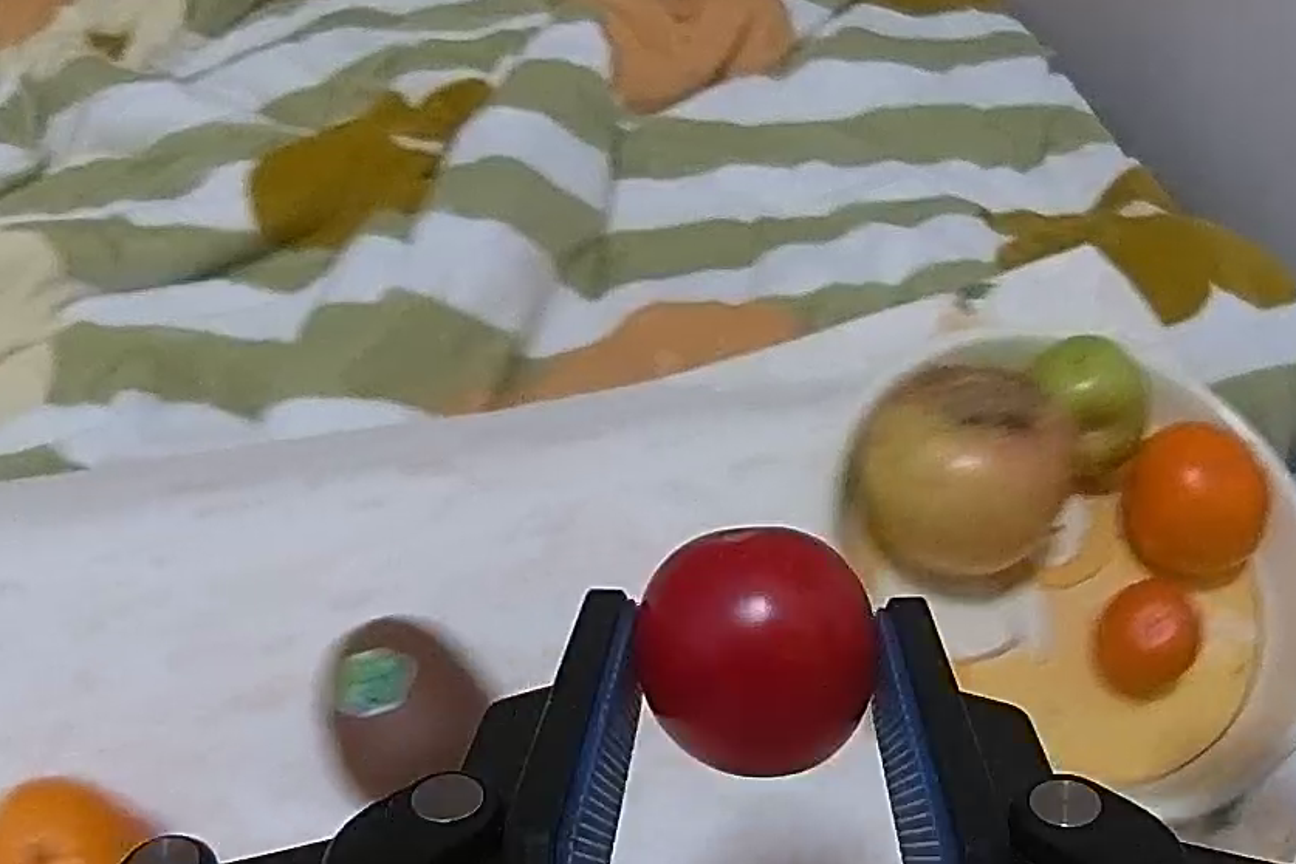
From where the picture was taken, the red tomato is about 10.6 cm away.
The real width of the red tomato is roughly 2.9 cm.
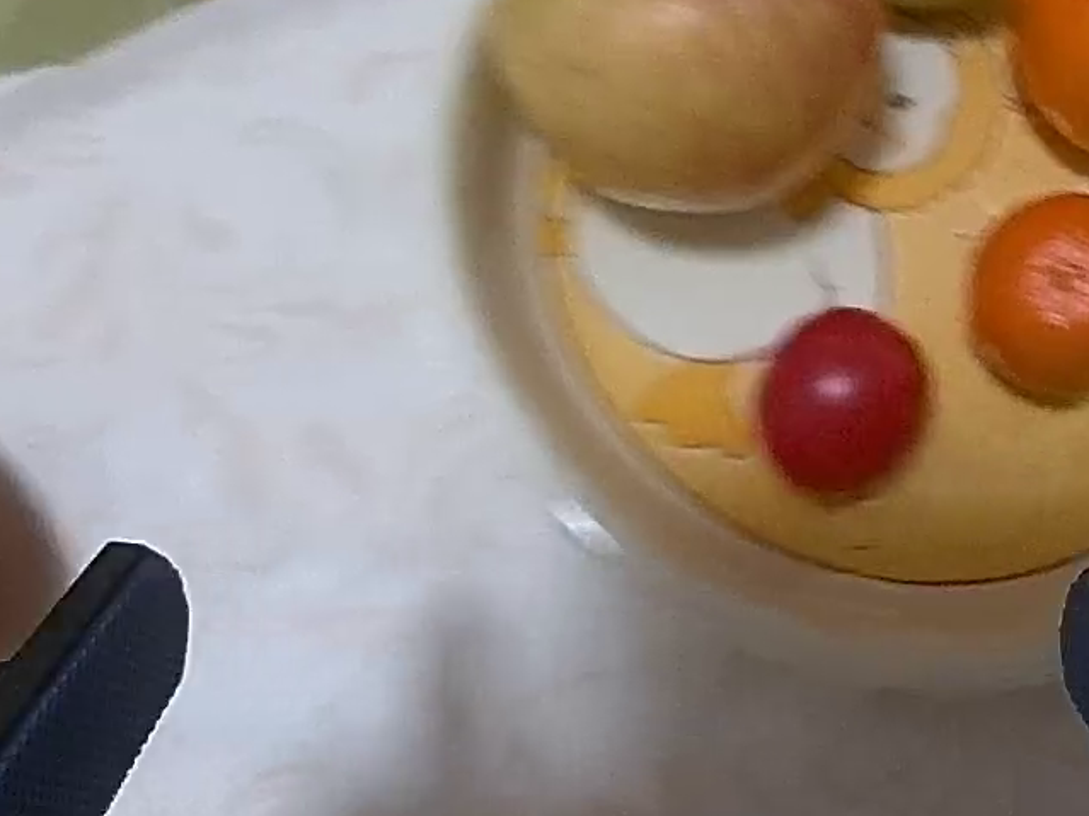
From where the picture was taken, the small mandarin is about 17.5 cm away.
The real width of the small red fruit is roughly 3.0 cm.
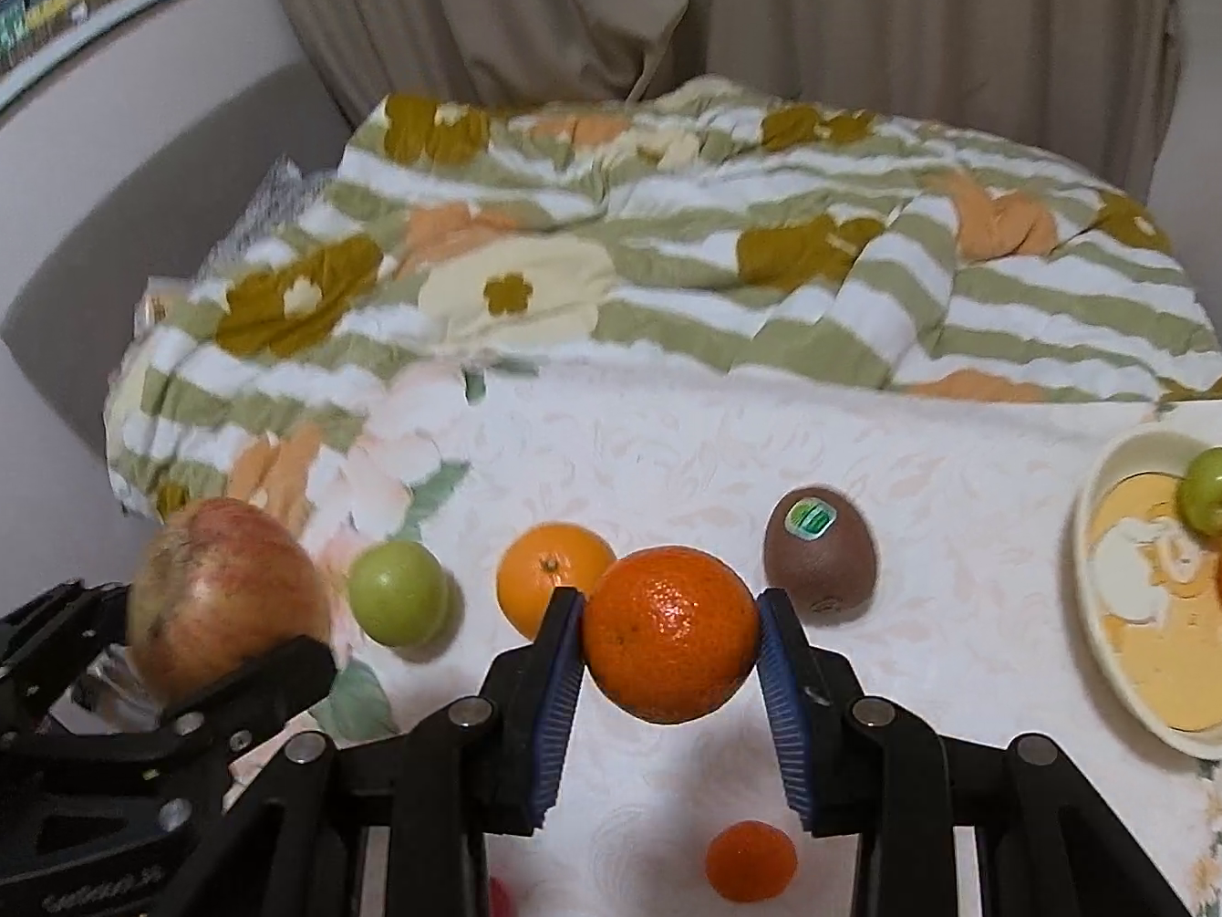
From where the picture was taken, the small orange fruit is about 17.0 cm away.
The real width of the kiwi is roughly 5.2 cm.
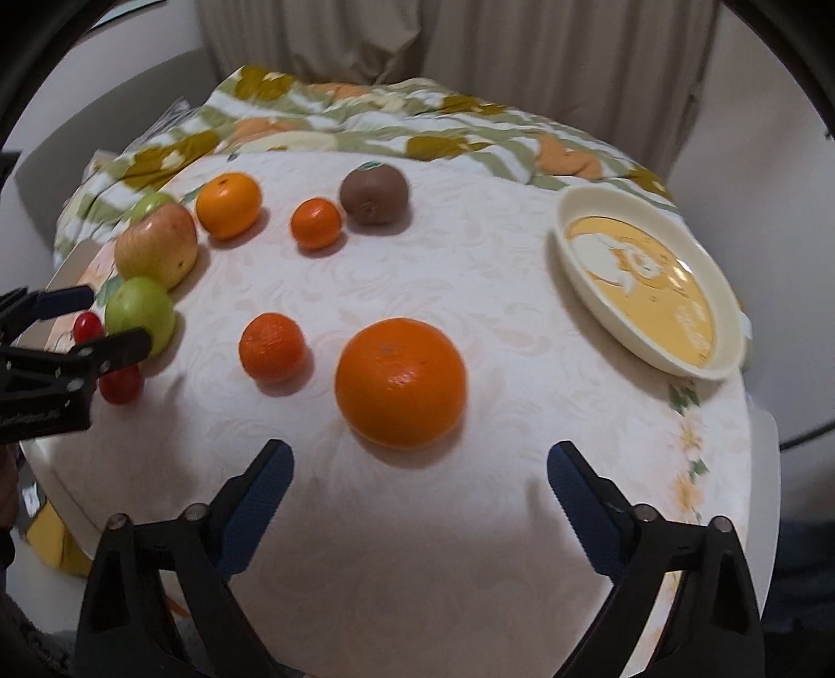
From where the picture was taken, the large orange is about 11.8 cm away.
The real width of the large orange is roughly 5.4 cm.
